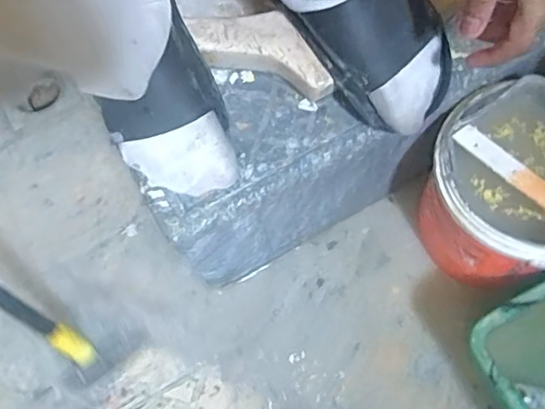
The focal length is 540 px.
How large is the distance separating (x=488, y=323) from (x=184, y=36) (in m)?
0.40

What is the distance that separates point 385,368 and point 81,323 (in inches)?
14.29

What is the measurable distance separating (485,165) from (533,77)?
114 millimetres

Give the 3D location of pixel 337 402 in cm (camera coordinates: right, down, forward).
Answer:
(7.7, 23.1, 63.0)

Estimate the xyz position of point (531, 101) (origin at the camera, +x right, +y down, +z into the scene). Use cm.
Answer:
(27.0, -10.7, 55.1)

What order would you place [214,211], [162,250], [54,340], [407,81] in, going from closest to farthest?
[407,81] → [214,211] → [54,340] → [162,250]

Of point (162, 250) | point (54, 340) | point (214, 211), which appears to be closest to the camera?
point (214, 211)

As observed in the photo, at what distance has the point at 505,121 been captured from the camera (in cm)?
55.3

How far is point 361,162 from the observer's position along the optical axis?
0.55m

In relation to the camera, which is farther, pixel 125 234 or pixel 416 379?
pixel 125 234

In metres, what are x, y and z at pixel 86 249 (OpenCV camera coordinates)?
(-0.240, 0.058, 0.718)

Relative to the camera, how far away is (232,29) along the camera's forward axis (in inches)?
20.33

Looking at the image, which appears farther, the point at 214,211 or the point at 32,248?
the point at 32,248

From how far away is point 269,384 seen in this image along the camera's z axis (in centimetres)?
64.0

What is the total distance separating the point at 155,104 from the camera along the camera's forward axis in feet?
1.57

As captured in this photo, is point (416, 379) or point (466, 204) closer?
point (466, 204)

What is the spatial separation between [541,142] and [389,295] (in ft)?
0.84

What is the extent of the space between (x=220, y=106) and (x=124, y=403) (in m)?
0.37

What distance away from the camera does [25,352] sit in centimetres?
67.0

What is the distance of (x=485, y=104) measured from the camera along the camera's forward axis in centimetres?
55.1

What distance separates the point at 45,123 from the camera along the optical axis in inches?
31.26

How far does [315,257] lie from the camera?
693 mm

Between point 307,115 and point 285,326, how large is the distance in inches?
10.66
